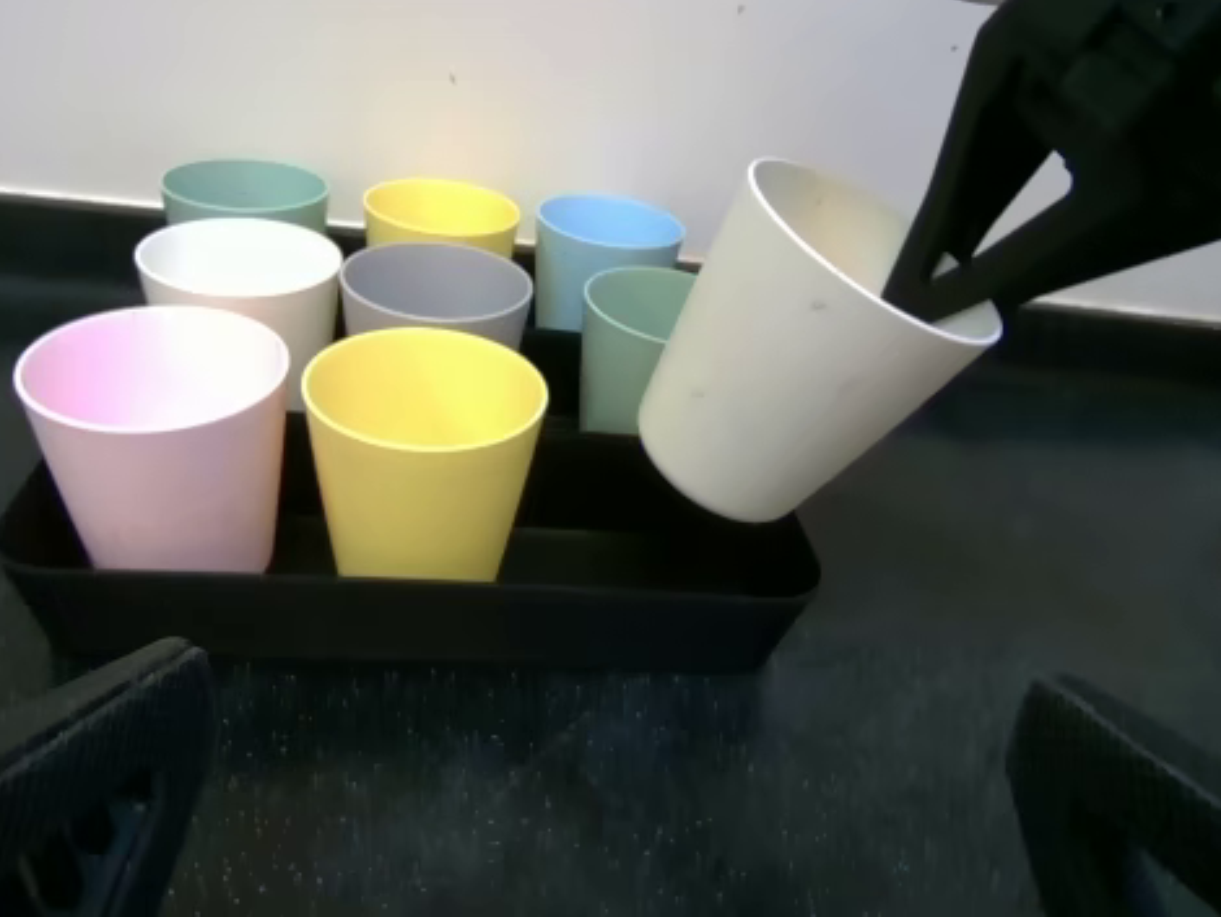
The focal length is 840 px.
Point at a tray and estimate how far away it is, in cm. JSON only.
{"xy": [676, 562], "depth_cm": 35.7}
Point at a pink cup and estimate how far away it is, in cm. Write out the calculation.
Position in the image: (151, 385)
Edges: (151, 307), (151, 567)
Size in the image = 567 − 307 = 260 px
True size ≈ 8.5 cm
Depth = focal length × true size / size in the image = 840 × 8.5 / 260 = 27.5 cm
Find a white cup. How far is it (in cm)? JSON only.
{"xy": [798, 370], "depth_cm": 20.8}
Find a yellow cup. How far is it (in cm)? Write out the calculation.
Position in the image: (422, 396)
Edges: (417, 578), (427, 329)
Size in the image = √((427 − 417)² + (578 − 329)²) = 249 px
True size ≈ 8.7 cm
Depth = focal length × true size / size in the image = 840 × 8.7 / 249 = 29.3 cm
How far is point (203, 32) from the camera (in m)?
0.45
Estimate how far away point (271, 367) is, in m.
0.28
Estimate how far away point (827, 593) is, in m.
0.36
